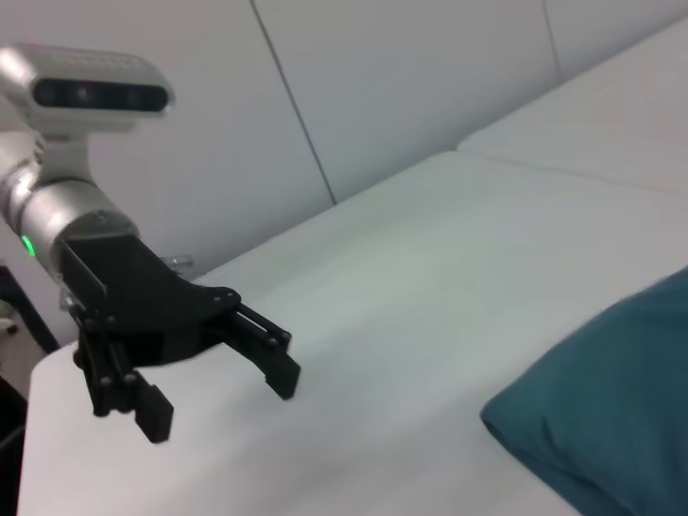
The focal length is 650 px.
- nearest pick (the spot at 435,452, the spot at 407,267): The spot at 435,452
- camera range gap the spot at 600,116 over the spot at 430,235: 11.1 cm
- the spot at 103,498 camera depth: 47.3 cm
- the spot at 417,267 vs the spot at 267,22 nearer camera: The spot at 417,267
